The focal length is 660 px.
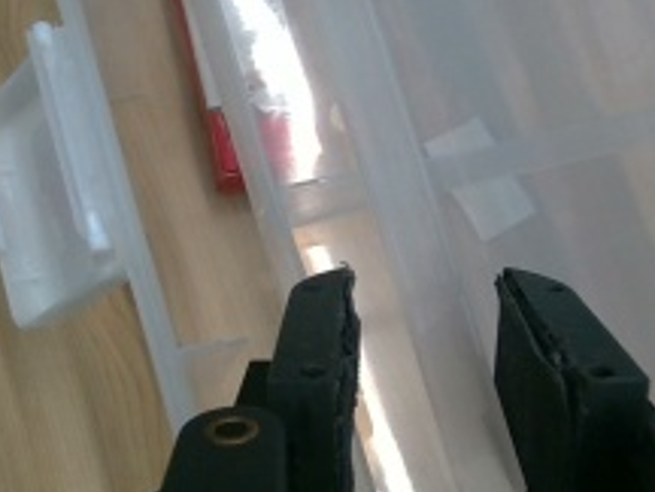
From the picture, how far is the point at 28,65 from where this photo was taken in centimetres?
18.8

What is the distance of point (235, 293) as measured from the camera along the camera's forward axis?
10.38 inches

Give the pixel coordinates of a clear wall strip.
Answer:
(395, 420)

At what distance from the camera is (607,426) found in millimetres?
74

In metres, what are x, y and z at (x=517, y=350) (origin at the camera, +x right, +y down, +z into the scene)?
(0.028, 0.015, 0.094)

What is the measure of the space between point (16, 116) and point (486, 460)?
16.9 centimetres

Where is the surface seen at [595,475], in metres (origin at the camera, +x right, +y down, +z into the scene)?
(0.032, 0.027, 0.075)

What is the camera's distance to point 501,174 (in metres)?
0.198

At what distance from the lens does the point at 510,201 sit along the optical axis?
196 millimetres

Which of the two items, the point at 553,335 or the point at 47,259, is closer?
the point at 553,335

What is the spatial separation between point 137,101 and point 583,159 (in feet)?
0.583

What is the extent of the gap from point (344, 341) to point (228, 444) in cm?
2.8

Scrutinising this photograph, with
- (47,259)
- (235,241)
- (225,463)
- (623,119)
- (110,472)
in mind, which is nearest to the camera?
(225,463)

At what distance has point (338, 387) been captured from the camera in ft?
0.267

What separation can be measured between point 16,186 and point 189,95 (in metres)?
0.098

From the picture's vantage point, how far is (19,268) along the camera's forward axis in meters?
0.199

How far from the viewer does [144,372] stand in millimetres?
248

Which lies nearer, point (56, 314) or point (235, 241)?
point (56, 314)
